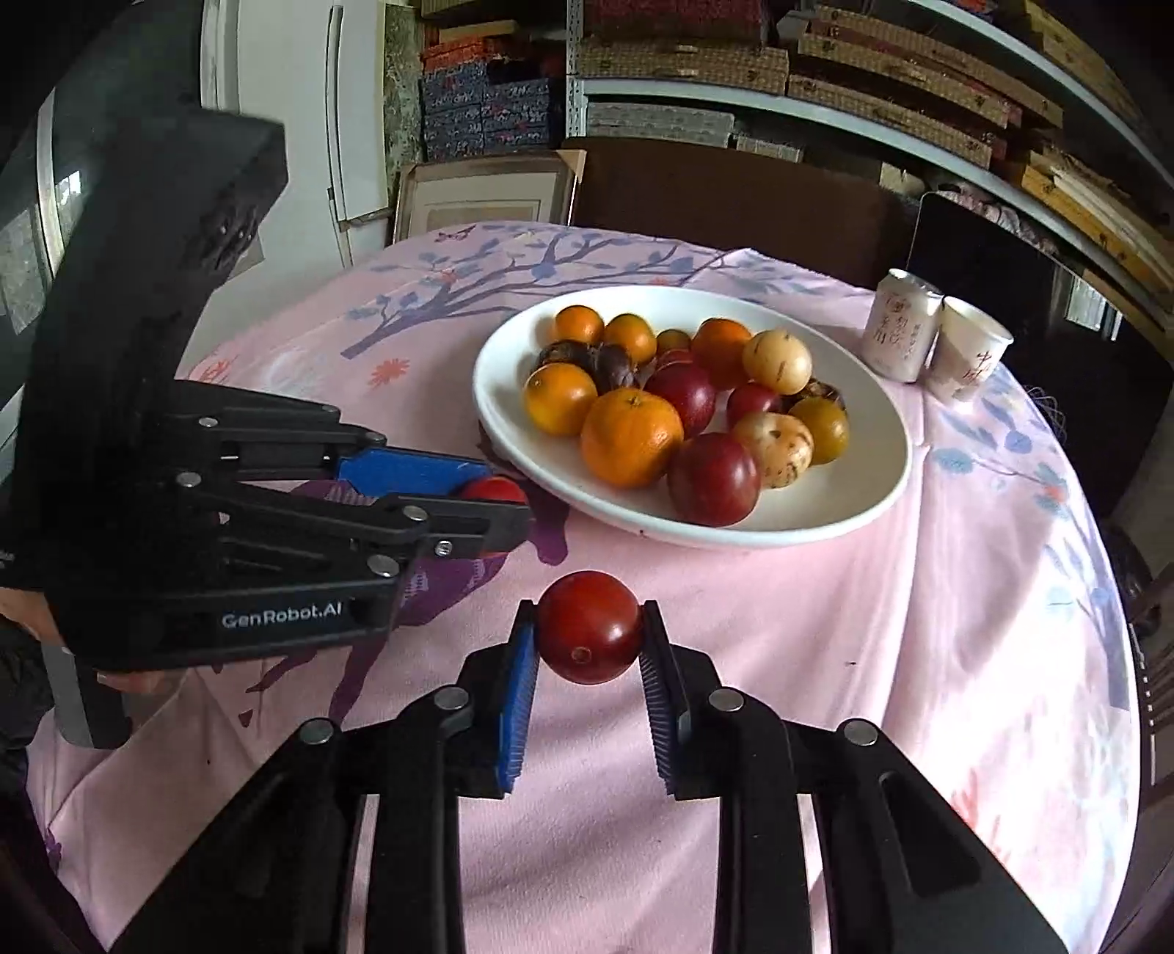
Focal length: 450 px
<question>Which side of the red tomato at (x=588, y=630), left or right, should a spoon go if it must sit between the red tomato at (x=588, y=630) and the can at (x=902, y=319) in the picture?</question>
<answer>right</answer>
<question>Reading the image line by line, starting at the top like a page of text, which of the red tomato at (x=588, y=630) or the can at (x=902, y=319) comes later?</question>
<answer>the red tomato</answer>
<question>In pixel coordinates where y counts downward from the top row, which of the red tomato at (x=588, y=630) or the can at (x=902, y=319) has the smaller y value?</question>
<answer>the can</answer>
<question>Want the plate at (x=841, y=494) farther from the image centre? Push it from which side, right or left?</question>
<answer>left</answer>
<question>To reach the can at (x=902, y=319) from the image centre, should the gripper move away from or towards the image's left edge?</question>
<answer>away from</answer>
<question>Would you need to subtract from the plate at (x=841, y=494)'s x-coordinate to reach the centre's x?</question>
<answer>yes</answer>
